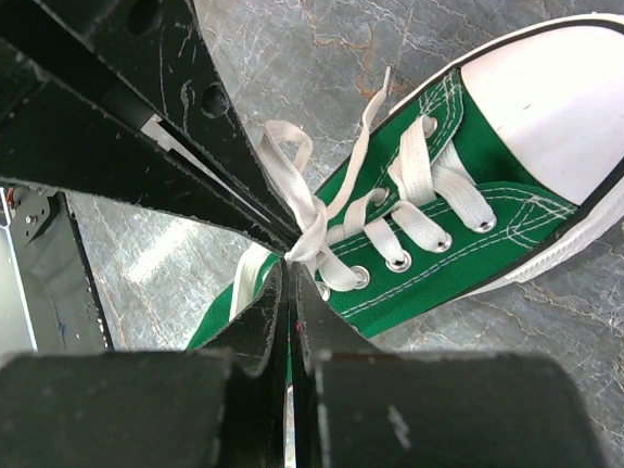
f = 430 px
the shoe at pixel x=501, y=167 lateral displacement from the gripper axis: 0.076 m right
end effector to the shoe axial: 0.030 m
